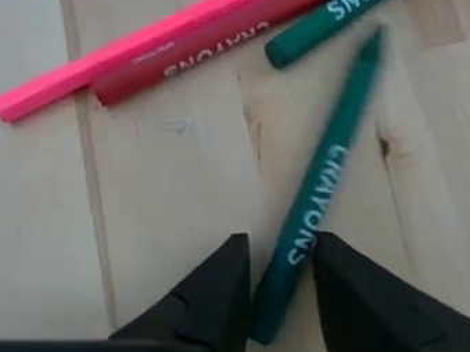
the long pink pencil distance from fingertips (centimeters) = 6
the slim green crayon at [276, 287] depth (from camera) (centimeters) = 10
